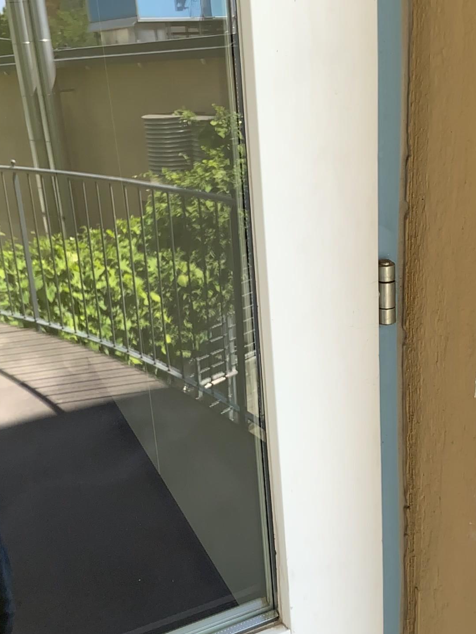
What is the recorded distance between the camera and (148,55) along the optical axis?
178 centimetres

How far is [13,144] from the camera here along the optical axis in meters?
3.21

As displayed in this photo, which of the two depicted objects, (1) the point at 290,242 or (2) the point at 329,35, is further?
(1) the point at 290,242

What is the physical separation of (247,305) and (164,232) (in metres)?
1.16

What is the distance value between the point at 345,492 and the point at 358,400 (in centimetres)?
11

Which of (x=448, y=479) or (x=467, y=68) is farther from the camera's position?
(x=448, y=479)

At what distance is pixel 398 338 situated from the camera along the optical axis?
0.78m

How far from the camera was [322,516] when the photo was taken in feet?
2.60

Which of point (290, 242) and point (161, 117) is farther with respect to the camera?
point (161, 117)

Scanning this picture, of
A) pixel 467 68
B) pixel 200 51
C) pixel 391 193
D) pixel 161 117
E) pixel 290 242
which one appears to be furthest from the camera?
pixel 161 117

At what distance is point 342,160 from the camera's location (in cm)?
67

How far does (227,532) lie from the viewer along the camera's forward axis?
2.11m

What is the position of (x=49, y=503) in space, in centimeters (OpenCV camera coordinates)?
(-71, 70, 269)

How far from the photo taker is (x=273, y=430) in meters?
0.74

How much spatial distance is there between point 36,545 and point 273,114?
7.22 ft

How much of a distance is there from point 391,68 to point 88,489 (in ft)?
7.71

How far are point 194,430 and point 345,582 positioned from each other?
130cm

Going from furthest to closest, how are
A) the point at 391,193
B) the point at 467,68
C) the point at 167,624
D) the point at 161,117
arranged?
the point at 161,117 → the point at 167,624 → the point at 391,193 → the point at 467,68

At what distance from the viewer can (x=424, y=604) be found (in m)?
0.85

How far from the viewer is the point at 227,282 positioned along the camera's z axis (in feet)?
5.42

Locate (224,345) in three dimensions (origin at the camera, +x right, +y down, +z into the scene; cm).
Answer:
(-4, 7, 184)

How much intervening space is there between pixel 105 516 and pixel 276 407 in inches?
79.3

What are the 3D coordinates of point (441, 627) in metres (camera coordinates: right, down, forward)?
(0.24, 0.36, 0.83)
